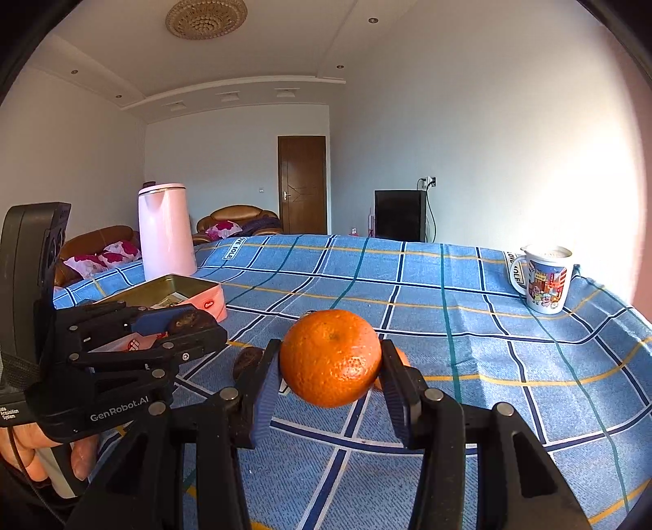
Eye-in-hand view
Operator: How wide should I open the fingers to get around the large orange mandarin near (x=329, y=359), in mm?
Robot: About 42 millimetres
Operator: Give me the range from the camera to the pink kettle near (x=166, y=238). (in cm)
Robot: About 45 centimetres
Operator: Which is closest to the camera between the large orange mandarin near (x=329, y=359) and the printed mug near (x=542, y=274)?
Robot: The large orange mandarin
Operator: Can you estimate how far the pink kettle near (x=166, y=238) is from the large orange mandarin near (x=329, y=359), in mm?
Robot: About 514 millimetres
